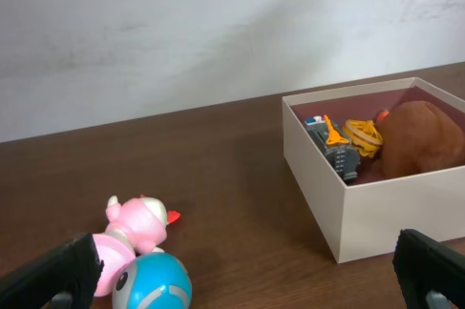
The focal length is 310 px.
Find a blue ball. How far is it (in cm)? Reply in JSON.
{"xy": [152, 285], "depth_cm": 22.0}
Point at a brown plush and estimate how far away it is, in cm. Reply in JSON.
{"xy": [424, 147], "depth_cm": 32.8}
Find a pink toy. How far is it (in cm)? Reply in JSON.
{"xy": [139, 218], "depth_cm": 30.4}
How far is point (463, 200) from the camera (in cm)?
26.6
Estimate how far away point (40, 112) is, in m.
0.567
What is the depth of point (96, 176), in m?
0.448
